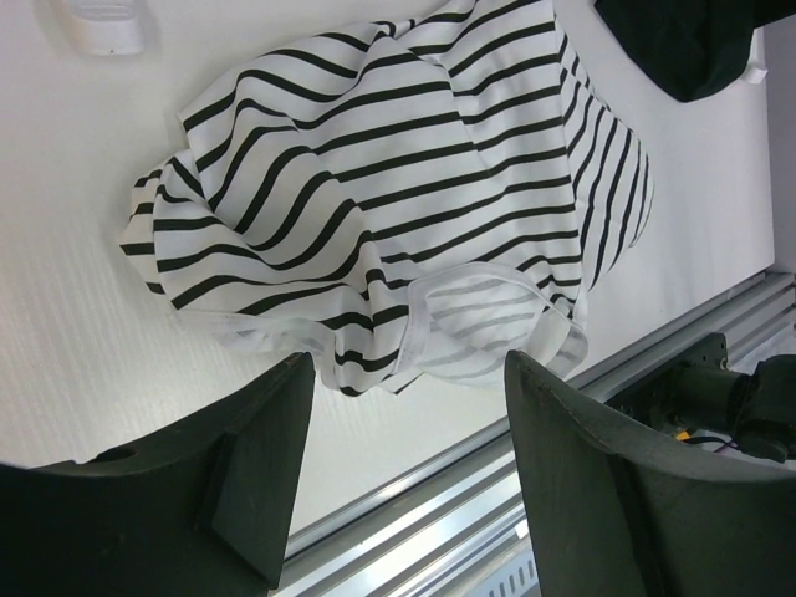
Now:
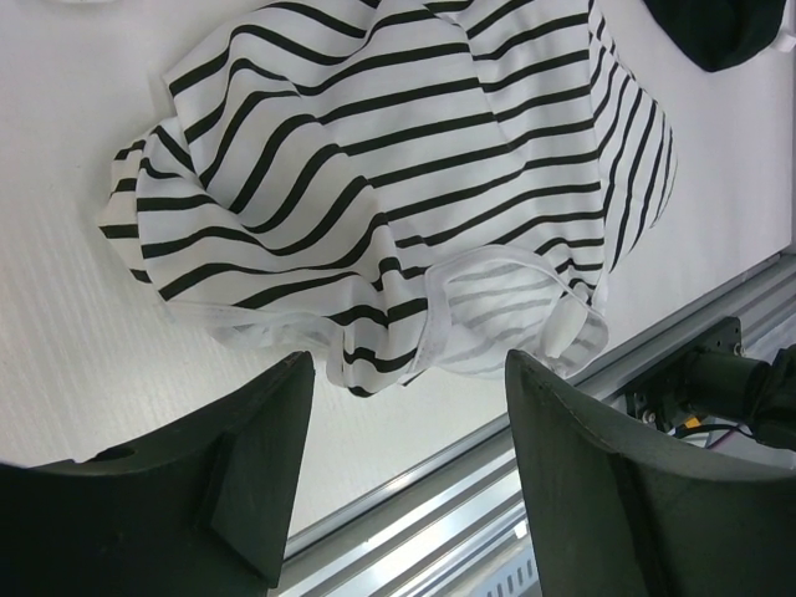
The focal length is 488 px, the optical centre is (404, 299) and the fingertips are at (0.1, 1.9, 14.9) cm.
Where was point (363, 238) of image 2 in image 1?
[352, 253]
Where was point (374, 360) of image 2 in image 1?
[362, 361]
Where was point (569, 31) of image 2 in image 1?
[540, 70]
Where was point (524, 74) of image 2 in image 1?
[502, 107]
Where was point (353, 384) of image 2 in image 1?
[344, 385]
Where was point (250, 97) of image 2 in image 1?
[253, 132]
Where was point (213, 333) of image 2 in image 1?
[218, 339]
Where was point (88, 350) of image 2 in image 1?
[107, 356]
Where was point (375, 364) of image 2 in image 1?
[362, 364]
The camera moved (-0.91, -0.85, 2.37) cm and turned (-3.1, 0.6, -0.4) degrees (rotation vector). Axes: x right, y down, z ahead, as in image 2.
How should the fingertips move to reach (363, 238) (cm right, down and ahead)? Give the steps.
In image 1: (352, 253)
Lens distortion: small
Corrected for the turn = (352, 253) rotated by (3.1, -0.6, 0.4) degrees = (347, 226)
Parallax in x = 347 - 363 = -16 px
Pixels from centre = 347 - 404 = -57 px
Depth = (focal length × move right - pixels from centre × move ahead) / parallax = (488 × (-0.91) - (-57) × 2.37) / (-16) = (-444.08 - (-135.09)) / (-16) = -308.99 / (-16) = 19.3 cm
Right of the camera = (x - centre x) × depth / focal length = (363 - 404) × 19.3 / 488 = -1.6 cm
Down from the camera = (y - centre y) × depth / focal length = (238 - 299) × 19.3 / 488 = -2.4 cm
From the fingertips = (right, down, depth) - fingertips = (-1.6, -2.4, 19.3) - (0.1, 1.9, 14.9) = (-1.7, -4.3, 4.4) cm
If I closed now, would that point be between the fingertips? no
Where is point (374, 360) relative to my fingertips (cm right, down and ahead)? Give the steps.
In image 1: (362, 361)
Lens distortion: small
Corrected for the turn = (362, 361) rotated by (3.1, -0.6, 0.4) degrees = (357, 334)
Parallax in y = 334 - 360 = -26 px
Pixels from centre = 334 - 299 = 35 px
Depth = (focal length × move down - pixels from centre × move ahead) / parallax = (488 × (-0.85) - 35 × 2.37) / (-26) = (-414.8 - 82.95) / (-26) = -497.75 / (-26) = 19.1 cm
Right of the camera = (x - centre x) × depth / focal length = (374 - 404) × 19.1 / 488 = -1.2 cm
Down from the camera = (y - centre y) × depth / focal length = (360 - 299) × 19.1 / 488 = 2.4 cm
From the fingertips = (right, down, depth) - fingertips = (-1.2, 2.4, 19.1) - (0.1, 1.9, 14.9) = (-1.3, 0.5, 4.2) cm
If I closed now, would that point be between the fingertips? no
